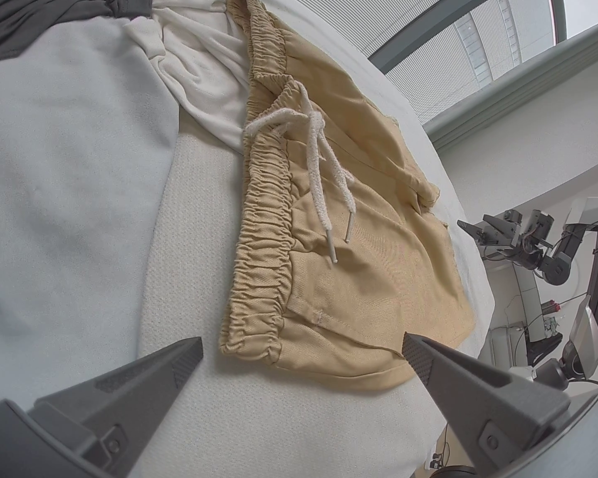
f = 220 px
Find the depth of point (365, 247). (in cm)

about 19 centimeters

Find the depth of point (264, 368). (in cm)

about 10 centimeters

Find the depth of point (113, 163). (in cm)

about 8 centimeters

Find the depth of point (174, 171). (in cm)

about 11 centimeters

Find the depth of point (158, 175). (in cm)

about 10 centimeters

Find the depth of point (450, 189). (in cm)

about 84 centimeters

